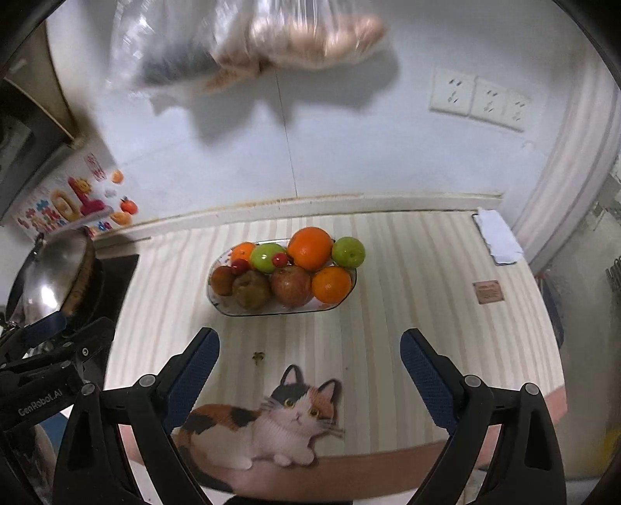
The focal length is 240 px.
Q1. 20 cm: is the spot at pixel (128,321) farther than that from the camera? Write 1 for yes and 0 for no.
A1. 1

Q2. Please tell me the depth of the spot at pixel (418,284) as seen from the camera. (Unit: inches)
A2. 16 in

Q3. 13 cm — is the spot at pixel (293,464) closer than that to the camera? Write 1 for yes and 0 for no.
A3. 0

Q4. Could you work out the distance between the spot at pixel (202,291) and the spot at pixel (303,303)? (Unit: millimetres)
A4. 218 mm

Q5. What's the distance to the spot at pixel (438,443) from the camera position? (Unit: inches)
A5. 10 in

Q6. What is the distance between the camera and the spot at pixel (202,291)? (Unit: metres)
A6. 0.45 m

